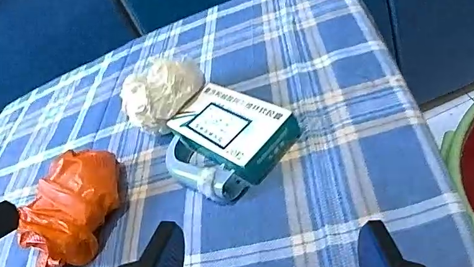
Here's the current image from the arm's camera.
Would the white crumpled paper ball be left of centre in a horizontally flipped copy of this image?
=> no
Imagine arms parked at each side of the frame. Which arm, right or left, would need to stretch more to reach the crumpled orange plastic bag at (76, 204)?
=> right
